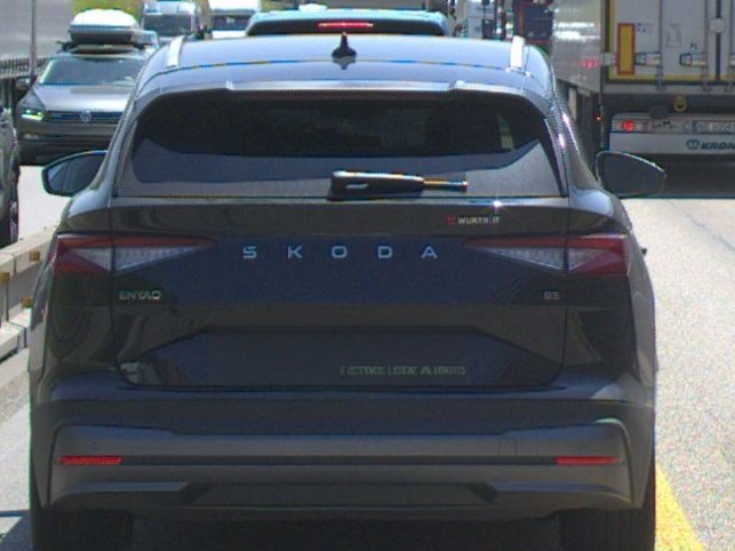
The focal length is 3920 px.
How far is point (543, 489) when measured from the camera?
10334 millimetres

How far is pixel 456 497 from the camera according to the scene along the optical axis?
10339 millimetres

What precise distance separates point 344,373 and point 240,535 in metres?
0.59

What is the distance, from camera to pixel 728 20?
42.7 metres

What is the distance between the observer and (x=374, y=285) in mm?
10373

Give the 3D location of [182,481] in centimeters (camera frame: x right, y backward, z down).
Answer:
(-49, -1040, 54)

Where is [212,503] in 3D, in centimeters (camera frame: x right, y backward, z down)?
(-41, -1034, 60)

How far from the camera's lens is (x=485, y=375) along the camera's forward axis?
34.3 feet

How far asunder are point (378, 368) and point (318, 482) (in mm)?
341

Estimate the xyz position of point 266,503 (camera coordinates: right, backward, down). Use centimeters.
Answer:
(-27, -1036, 60)

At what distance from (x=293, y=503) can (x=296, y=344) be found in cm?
42

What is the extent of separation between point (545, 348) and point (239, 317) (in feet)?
2.71

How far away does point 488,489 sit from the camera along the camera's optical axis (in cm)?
1033

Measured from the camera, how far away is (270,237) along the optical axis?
10.4 m

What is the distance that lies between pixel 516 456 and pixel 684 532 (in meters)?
2.61

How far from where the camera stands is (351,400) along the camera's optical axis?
1039cm

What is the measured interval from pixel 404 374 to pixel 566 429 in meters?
0.46

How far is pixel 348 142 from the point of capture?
1047 centimetres
